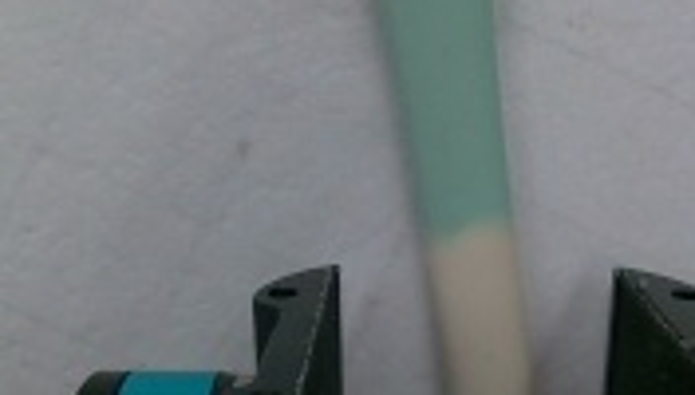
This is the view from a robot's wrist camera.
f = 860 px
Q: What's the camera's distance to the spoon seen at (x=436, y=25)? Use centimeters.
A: About 11.0 centimeters from the camera.
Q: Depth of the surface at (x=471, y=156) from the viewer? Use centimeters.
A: The depth is 10.8 centimeters.
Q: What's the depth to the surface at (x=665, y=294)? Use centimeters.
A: It's roughly 8.6 centimeters from the lens.
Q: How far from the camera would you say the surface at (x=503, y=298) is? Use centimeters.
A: Estimated at 10.7 centimeters.
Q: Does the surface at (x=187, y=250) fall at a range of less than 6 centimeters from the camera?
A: No.
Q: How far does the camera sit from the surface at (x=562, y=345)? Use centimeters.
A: Approximately 10.8 centimeters.
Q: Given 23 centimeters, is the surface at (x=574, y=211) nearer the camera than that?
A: Yes.
